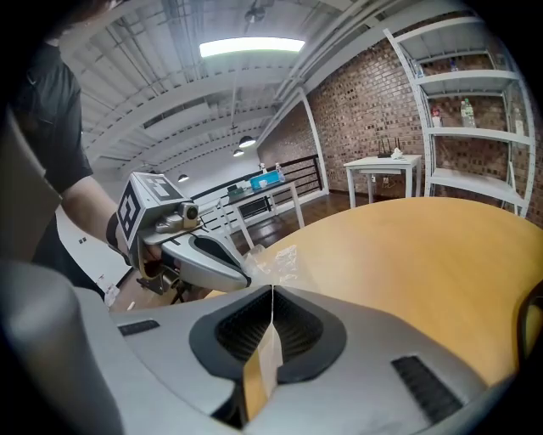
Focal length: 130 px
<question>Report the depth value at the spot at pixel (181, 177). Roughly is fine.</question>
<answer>Roughly 4.5 meters.</answer>
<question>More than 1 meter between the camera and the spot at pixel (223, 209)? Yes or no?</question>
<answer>Yes.</answer>
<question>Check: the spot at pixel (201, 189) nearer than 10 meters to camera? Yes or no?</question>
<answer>Yes.</answer>
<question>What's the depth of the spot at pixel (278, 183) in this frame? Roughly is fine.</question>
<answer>Roughly 1.5 meters.</answer>
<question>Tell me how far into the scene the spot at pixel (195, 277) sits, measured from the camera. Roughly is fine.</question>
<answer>Roughly 0.1 meters.</answer>
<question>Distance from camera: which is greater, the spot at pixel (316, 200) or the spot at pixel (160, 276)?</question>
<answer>The spot at pixel (316, 200).</answer>
